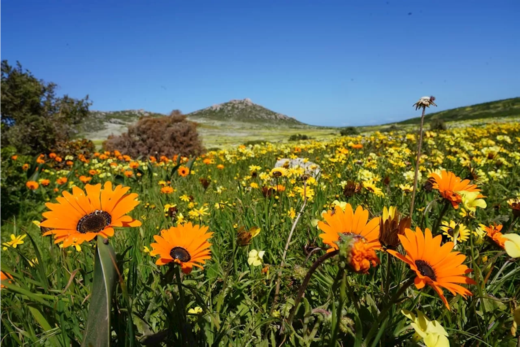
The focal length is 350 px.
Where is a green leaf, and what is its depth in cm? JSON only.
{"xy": [100, 297], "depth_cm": 22.8}
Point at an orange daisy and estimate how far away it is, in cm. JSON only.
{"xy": [89, 213], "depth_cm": 28.1}
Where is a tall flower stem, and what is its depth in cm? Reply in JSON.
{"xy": [287, 245], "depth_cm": 36.5}
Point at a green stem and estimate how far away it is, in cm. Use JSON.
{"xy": [417, 165], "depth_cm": 34.2}
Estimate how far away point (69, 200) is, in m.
0.282
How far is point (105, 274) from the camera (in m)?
0.220
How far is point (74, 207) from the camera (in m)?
0.280
